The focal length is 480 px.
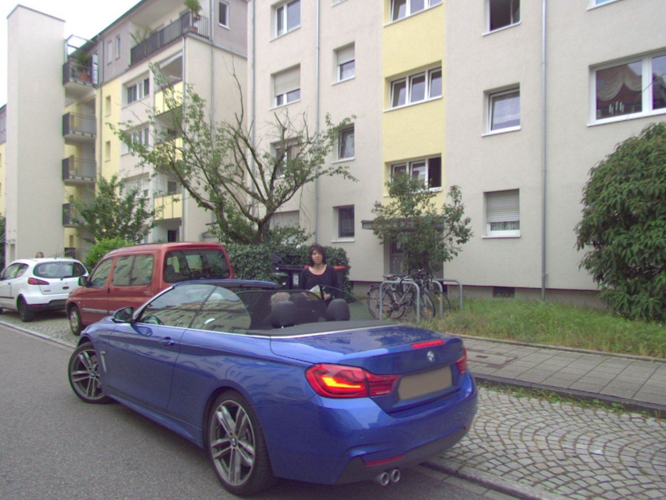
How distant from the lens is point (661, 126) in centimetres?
905

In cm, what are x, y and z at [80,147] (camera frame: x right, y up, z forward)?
(-1718, 680, 3286)

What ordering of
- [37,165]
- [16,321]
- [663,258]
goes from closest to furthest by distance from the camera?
1. [663,258]
2. [16,321]
3. [37,165]

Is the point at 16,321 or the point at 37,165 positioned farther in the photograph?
the point at 37,165

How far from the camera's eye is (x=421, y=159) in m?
14.8

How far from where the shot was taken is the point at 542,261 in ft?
39.7

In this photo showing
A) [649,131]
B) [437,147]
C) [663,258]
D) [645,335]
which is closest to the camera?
[645,335]

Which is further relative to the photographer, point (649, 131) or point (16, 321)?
point (16, 321)

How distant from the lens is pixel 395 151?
1518 cm

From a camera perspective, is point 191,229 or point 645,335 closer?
point 645,335

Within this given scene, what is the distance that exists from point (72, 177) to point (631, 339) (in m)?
31.5

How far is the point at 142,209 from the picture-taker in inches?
1047

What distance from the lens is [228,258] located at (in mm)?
8751

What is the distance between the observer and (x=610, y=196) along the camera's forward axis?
27.8 feet

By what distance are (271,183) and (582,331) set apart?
10.8 m

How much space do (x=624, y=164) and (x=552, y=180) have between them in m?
3.48

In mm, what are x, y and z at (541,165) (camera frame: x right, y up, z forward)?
(5328, 2092, 12105)

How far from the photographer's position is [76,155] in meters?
33.3

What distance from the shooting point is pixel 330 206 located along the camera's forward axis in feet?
55.7

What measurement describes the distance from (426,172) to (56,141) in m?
26.1

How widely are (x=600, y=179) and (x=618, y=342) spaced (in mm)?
3721

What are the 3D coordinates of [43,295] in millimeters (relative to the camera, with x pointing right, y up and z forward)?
(-7013, -1070, 11711)

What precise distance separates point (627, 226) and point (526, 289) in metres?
3.19
